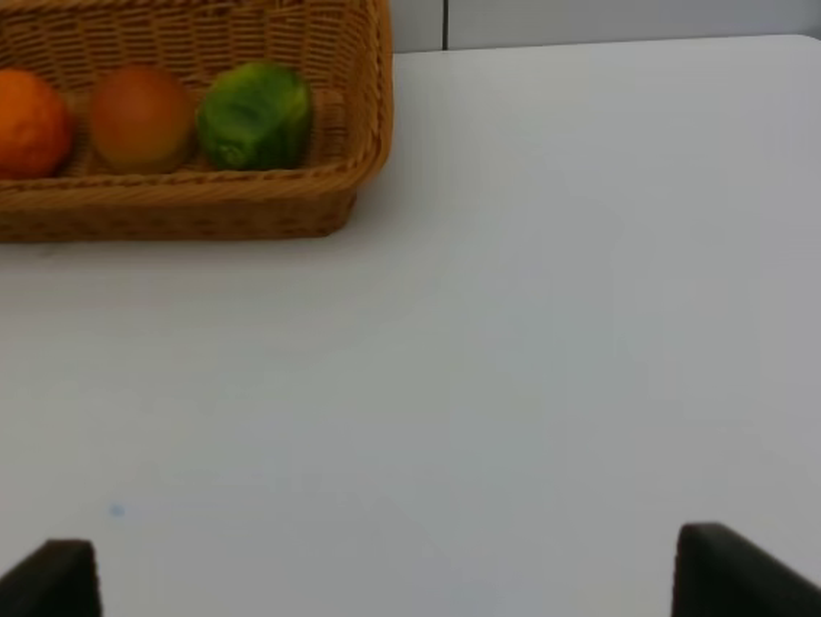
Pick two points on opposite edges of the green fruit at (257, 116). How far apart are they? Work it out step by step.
Actual span ≈ 6.6 cm
Edges: (197, 116), (312, 116)
Apparent span = 312 − 197 = 115 px
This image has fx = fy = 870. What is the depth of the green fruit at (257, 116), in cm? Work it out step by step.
Depth = focal length × actual span ÷ apparent span = 870 × 6.6 ÷ 115 = 49.9 cm
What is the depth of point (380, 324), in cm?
47.4
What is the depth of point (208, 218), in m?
0.49
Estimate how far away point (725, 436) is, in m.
0.41
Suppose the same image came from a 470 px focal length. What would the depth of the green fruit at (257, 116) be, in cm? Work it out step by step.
Depth = focal length × actual span ÷ apparent span = 470 × 6.6 ÷ 115 = 27.0 cm
